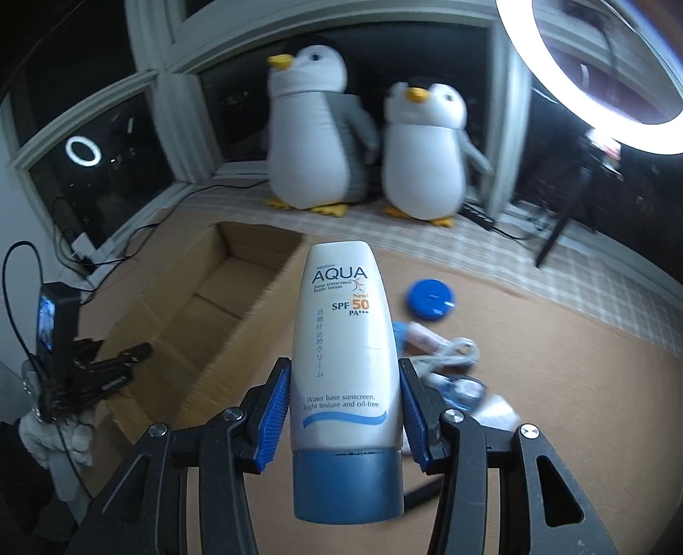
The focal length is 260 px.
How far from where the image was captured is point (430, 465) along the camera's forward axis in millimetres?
63

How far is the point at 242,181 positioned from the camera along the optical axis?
549 mm

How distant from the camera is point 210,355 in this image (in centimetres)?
25.8

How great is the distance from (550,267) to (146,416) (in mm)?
554

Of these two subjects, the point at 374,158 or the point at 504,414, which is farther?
the point at 374,158

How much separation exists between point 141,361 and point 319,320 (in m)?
0.298

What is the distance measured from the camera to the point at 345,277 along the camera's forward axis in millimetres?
122

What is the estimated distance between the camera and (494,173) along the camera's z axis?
31.7 centimetres

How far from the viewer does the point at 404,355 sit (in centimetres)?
24.0

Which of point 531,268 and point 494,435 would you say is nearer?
point 494,435

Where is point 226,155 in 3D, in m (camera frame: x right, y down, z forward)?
(-0.321, -0.393, 0.604)

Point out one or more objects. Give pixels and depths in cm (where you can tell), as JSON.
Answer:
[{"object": "counter", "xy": [555, 384], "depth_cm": 19.3}, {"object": "white sunscreen bottle", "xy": [344, 354], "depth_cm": 10.0}, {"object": "blue round lid", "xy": [431, 299], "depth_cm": 26.5}, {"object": "white cable", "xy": [448, 354]}]

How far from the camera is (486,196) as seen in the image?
0.360 metres

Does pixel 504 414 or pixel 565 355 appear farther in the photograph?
pixel 565 355

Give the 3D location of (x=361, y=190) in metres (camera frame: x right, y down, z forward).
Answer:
(0.029, -0.168, 0.390)

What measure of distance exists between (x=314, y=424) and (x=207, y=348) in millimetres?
227

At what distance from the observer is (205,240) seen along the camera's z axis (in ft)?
1.042

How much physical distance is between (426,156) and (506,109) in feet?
0.477
